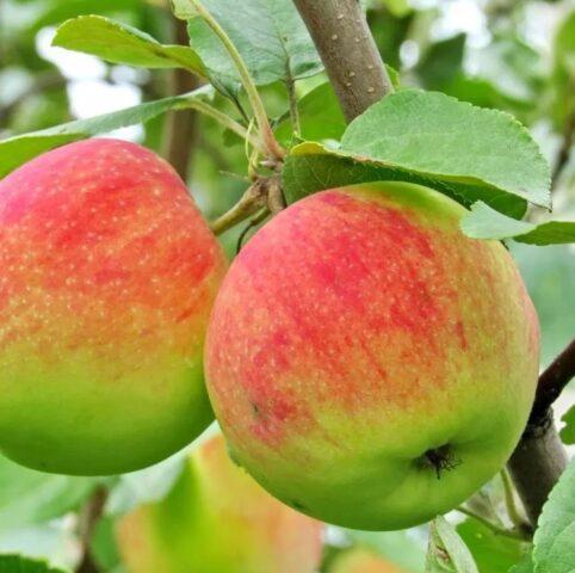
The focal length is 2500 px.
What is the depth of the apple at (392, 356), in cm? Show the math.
Edges: (370, 182), (370, 531)
Real size ~ 6.9 cm
Apparent size = 531 - 182 = 349 px
Distance from the camera = focal length * real size / apparent size = 2500 * 6.9 / 349 = 49.4 cm
